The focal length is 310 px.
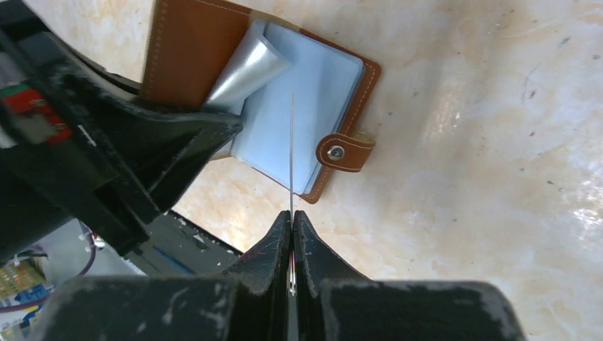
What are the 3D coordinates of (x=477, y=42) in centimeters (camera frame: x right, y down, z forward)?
(8.6, -6.4, 15.0)

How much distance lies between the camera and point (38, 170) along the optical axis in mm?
100

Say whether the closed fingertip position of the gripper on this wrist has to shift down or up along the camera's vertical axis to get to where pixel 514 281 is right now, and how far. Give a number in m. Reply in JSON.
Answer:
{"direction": "down", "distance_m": 0.039}

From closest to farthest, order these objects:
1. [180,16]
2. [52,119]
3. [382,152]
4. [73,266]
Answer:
[52,119], [180,16], [382,152], [73,266]

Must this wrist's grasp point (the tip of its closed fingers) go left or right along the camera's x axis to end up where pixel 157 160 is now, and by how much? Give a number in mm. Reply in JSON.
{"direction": "left", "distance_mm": 70}

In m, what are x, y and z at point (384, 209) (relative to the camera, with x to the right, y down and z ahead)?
(0.054, 0.024, 0.200)

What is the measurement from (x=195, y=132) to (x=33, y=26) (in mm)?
76

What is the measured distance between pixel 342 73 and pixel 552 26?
97 millimetres

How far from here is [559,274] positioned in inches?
6.01

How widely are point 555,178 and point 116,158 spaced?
0.645 ft

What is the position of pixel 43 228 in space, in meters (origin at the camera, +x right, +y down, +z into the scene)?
(-0.104, 0.023, 0.123)

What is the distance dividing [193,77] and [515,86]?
16.2 cm

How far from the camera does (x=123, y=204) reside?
14.1 centimetres

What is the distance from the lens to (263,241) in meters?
0.103

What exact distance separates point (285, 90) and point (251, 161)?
5.6cm

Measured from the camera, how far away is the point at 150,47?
138 millimetres

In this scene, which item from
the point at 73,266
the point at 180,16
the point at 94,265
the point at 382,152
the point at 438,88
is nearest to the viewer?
the point at 180,16

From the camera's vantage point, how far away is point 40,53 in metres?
0.095

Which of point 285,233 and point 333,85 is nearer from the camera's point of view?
point 285,233

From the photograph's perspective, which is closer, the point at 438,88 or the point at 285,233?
the point at 285,233

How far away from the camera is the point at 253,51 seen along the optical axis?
168mm

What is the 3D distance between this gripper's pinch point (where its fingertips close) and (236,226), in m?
0.155

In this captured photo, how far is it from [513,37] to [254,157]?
15.9 centimetres

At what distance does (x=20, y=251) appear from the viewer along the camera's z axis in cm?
12.3

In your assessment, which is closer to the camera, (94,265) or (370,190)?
(370,190)

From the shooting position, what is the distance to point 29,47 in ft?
0.315

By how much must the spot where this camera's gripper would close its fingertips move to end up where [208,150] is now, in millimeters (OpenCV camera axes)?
(-52, -34, 38)
